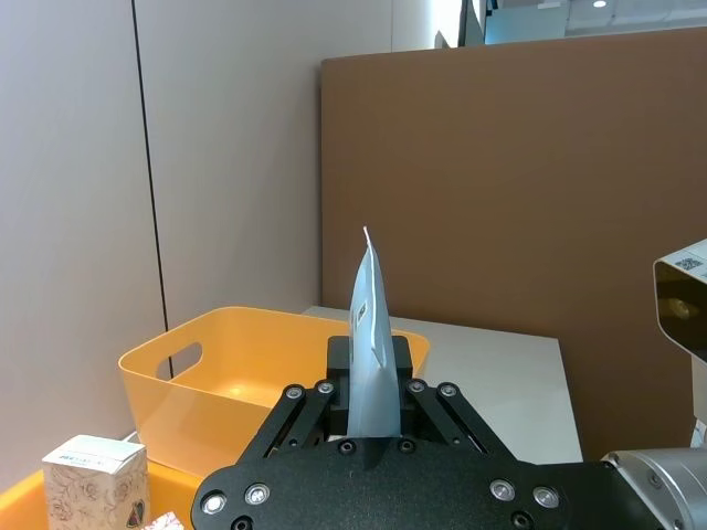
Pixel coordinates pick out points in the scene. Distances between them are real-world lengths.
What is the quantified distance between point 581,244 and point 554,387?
26.2cm

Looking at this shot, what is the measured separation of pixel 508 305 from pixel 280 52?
0.616 meters

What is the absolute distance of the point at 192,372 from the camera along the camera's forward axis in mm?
552

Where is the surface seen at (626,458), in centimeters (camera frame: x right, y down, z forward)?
(13.9, 9.8, 21.9)

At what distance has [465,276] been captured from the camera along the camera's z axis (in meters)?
0.852

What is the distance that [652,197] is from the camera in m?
0.699

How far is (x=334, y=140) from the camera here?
2.900 feet

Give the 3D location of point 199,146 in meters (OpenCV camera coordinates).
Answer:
(-0.205, -0.162, 0.580)

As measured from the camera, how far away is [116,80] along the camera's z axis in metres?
0.454

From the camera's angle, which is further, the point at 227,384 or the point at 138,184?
the point at 227,384

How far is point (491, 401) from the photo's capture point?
619 millimetres

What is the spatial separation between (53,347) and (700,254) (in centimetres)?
50.0

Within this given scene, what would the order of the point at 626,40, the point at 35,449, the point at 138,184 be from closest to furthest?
the point at 35,449 < the point at 138,184 < the point at 626,40

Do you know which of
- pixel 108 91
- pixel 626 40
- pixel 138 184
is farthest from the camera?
pixel 626 40

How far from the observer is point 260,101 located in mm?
697

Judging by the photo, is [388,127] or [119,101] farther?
[388,127]

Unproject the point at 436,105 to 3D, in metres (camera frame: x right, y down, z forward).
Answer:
(0.154, -0.295, 0.792)

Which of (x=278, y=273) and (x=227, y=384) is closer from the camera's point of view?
(x=227, y=384)

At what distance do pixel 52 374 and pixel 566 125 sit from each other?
79.4 cm

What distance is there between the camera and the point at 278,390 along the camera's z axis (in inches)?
23.68

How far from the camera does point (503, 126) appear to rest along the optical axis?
758 mm

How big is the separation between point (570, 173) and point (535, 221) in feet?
0.321

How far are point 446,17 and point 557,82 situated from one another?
148.9 centimetres
